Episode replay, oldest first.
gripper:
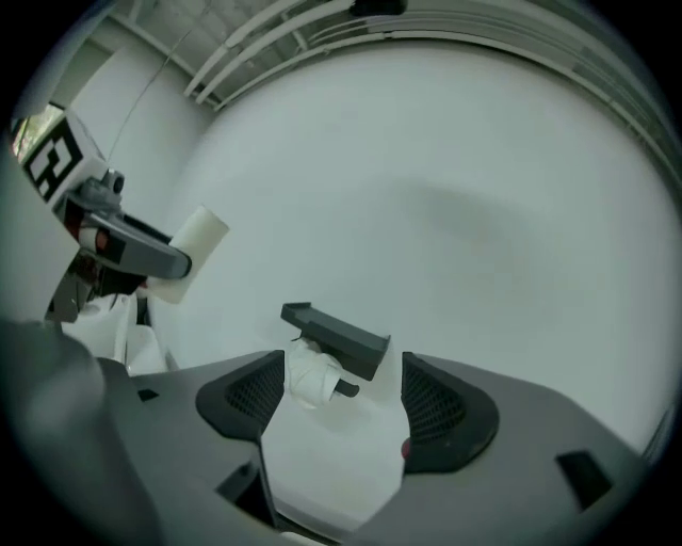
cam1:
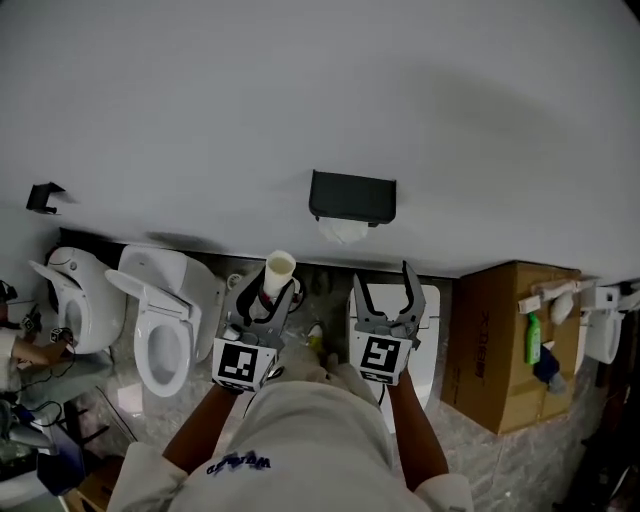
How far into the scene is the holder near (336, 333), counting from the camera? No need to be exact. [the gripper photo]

0.22 meters

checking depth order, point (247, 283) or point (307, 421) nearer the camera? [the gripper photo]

point (307, 421)

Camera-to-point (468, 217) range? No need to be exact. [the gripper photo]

0.23 meters

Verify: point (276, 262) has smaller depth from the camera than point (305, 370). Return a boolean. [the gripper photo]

false

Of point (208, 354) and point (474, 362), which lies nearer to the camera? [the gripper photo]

point (474, 362)

